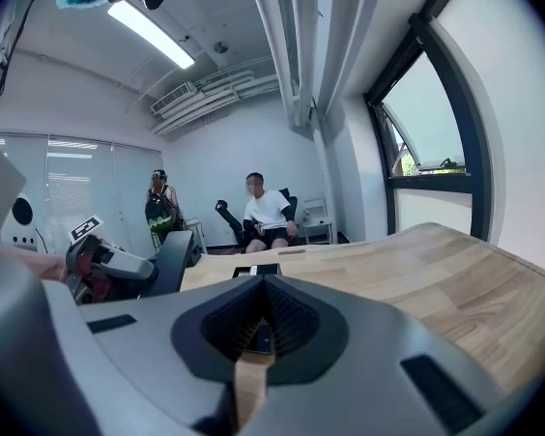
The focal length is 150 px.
Q: Would you say the point at 251,206 sits under 200 cm away from the camera? (yes/no)
A: Yes
Q: Give me the depth of the point at 337,140. (in cm)
A: Roughly 162 cm
Q: the depth at the point at 229,122, in cm?
A: Roughly 236 cm
Q: What's the distance from my viewpoint to the point at 286,121, in cm?
A: Roughly 222 cm
